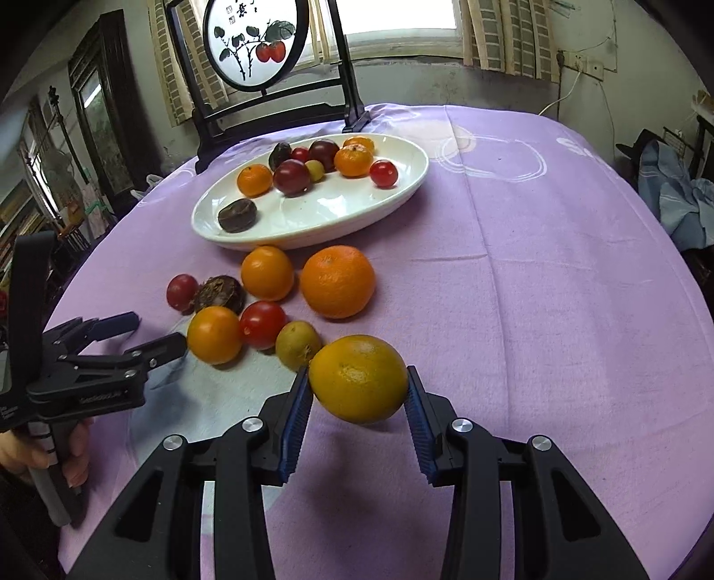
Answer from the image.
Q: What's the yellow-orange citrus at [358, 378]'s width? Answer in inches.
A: The yellow-orange citrus at [358, 378]: about 1.5 in.
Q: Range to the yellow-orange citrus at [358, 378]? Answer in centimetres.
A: Its depth is about 9.6 cm.
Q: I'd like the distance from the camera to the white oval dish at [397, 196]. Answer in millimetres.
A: About 191 mm from the camera.
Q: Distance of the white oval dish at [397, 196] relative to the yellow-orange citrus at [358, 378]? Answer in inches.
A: About 5.7 in, straight-line.
